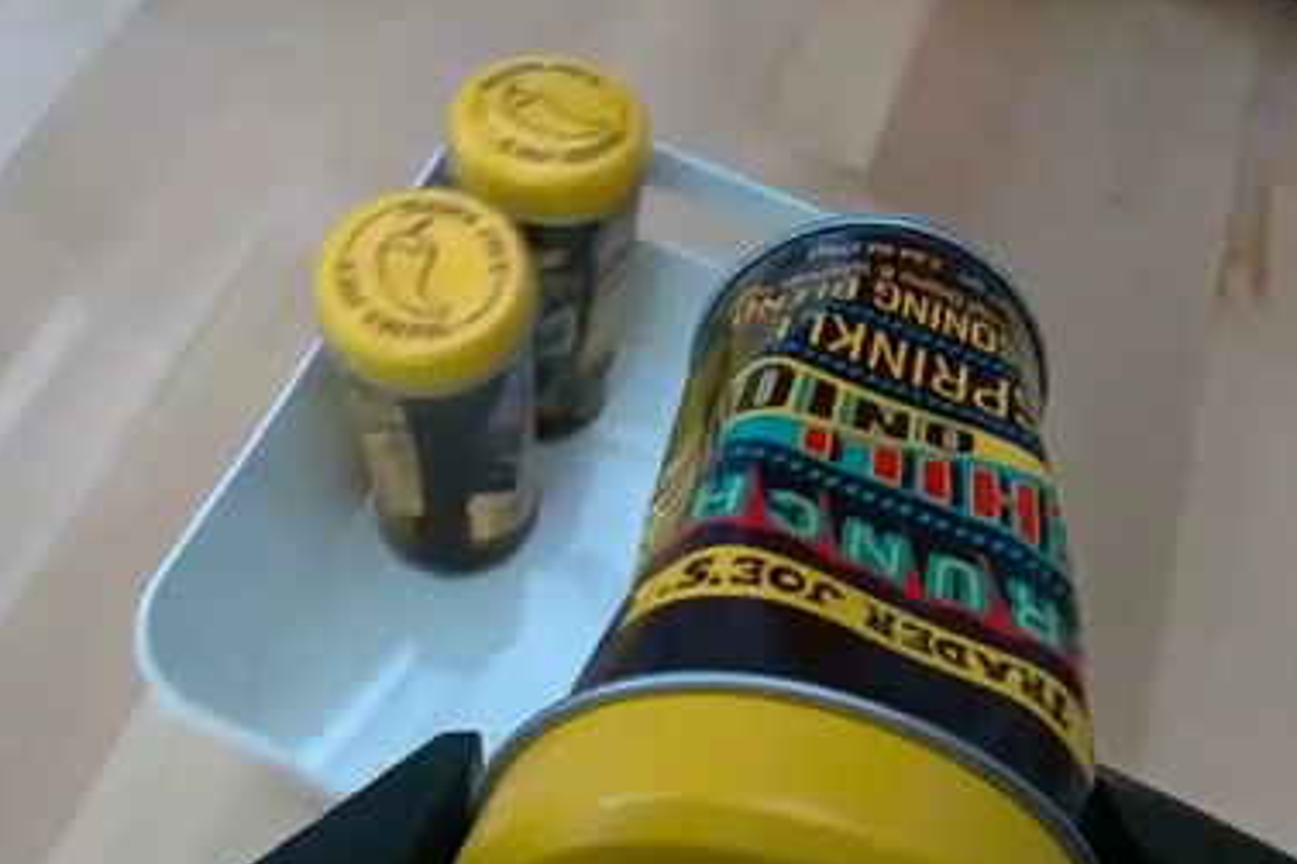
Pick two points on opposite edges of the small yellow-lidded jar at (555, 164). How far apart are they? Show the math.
Physical size ≈ 8.1 cm
Opposite edges: (520, 59), (615, 343)
Size in pixels = sqrt((615 - 520)^2 + (343 - 59)^2) = 299 px
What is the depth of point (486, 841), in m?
0.077
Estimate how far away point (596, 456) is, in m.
0.358
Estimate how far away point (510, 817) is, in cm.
7.6
